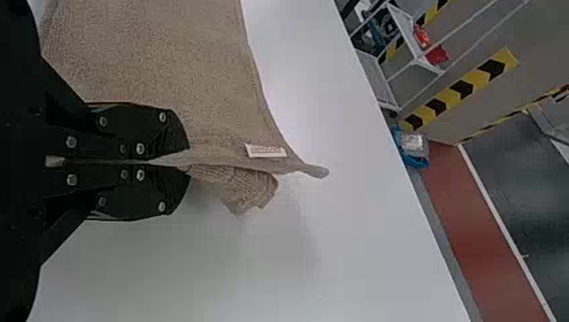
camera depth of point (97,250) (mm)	179
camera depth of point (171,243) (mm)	204
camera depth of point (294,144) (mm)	320
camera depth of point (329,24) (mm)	512
